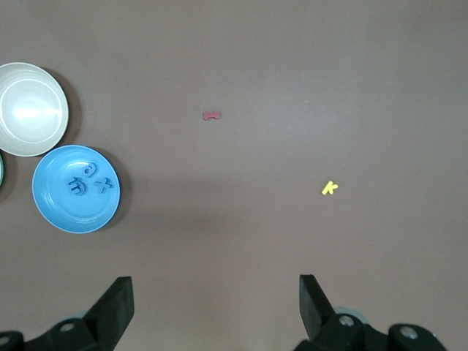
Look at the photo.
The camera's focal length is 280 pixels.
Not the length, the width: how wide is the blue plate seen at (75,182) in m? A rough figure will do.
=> about 0.19m
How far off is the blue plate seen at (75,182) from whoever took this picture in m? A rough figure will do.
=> about 0.63m
